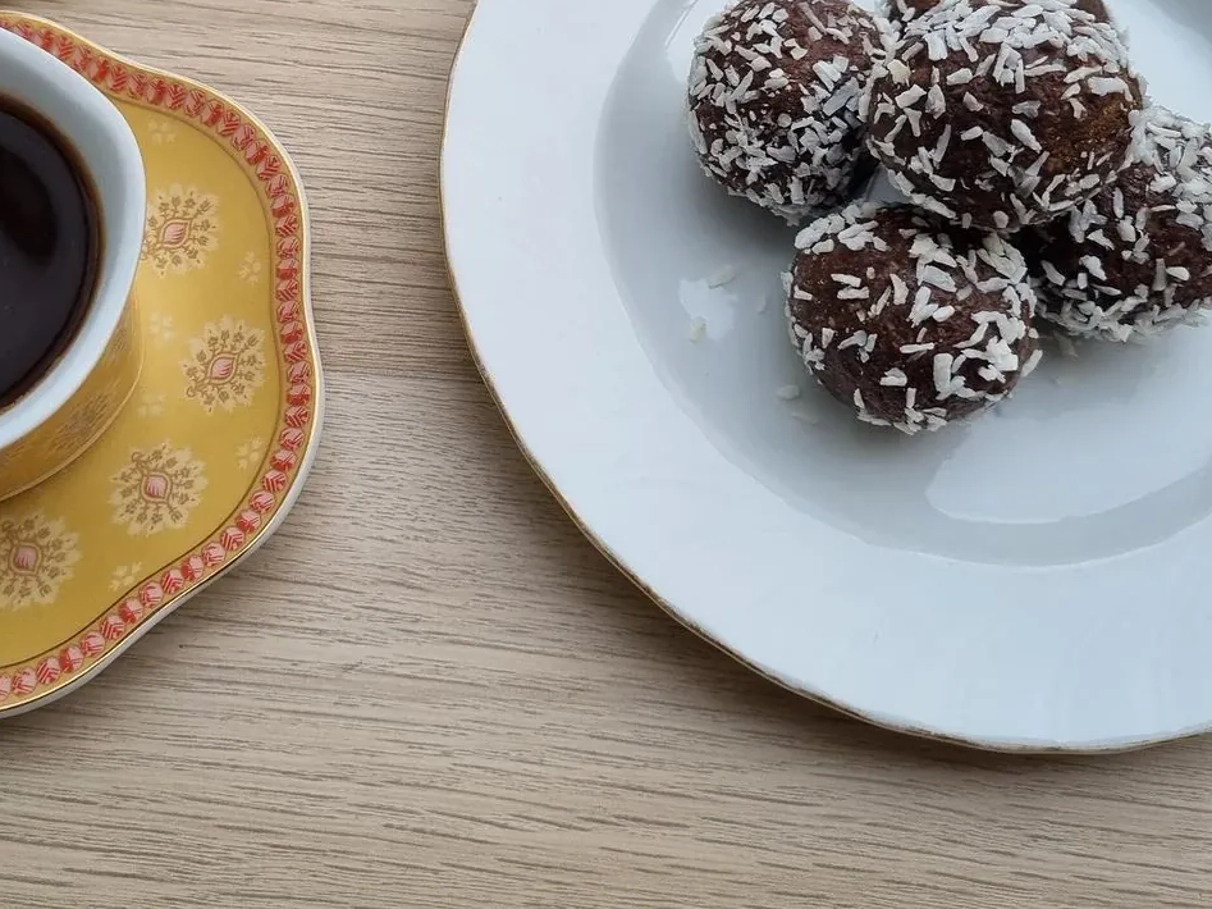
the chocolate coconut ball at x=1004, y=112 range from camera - 11.5 in
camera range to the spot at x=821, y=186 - 12.6 in
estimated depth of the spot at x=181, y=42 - 13.9 in
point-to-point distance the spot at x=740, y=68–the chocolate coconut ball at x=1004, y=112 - 1.8 in
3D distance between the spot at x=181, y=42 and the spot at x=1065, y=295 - 6.4 in
